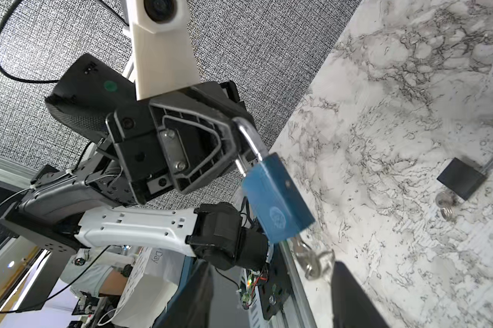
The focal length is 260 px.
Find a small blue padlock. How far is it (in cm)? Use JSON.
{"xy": [282, 213], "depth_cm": 11.1}
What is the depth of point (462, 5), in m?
0.355
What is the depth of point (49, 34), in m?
0.569
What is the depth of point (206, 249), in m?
0.406
